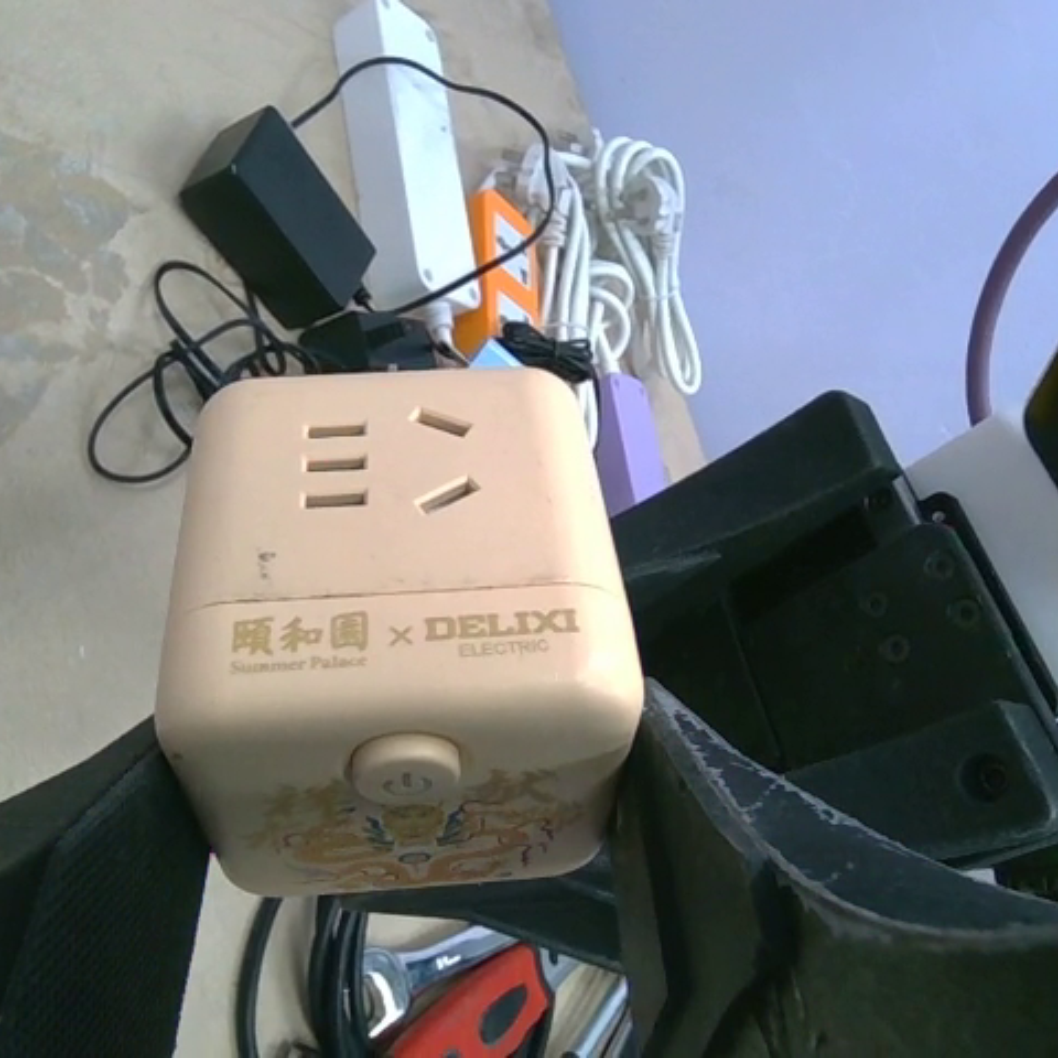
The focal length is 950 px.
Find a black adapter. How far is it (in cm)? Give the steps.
Pixel: (261, 199)
Edges: (215, 140), (347, 305)
Size in pixels = sqrt((347 - 215)^2 + (305 - 140)^2) = 211 px
Physical size ≈ 7.8 cm
Distance from the camera = focal length * physical size / size in pixels = 950 * 7.8 / 211 = 35.1 cm
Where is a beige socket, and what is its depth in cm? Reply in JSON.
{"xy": [397, 715], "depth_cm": 10.2}
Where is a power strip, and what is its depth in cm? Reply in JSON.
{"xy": [397, 109], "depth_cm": 44.7}
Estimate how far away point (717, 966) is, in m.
0.10
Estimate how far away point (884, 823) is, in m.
0.16
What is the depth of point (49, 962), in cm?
8.3
